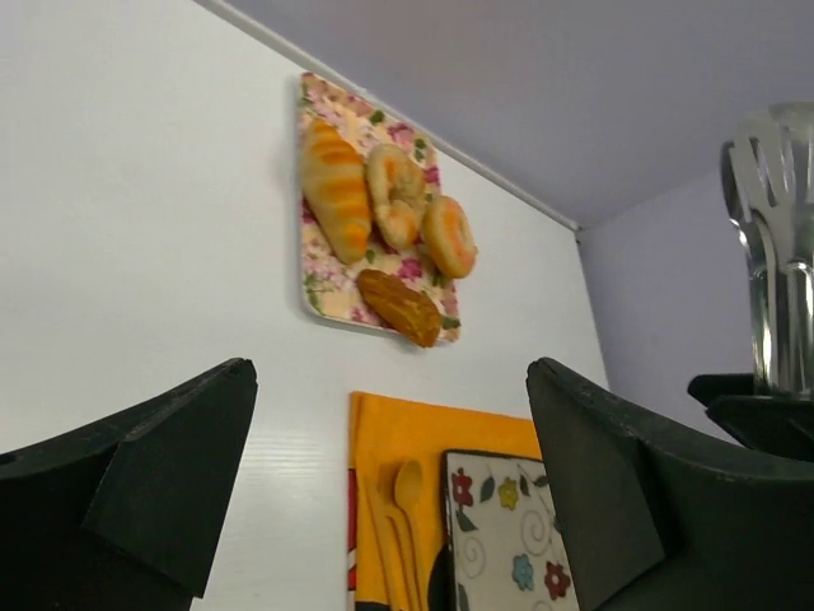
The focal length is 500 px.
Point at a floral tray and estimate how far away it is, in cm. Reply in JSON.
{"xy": [312, 295], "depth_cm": 46.8}
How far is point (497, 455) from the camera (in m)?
0.551
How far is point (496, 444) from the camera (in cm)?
56.9
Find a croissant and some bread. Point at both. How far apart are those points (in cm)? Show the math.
Croissant: pixel (336, 185), depth: about 47.3 cm
Bread: pixel (449, 236), depth: about 55.5 cm
Gap in the image plane: about 12.0 cm
Depth gap = 55.5 - 47.3 = 8.2 cm
Straight-line distance = sqrt(gap in the image plane^2 + depth gap^2) = sqrt(12.0^2 + 8.2^2) = 14.5 cm
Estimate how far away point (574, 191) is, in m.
0.887
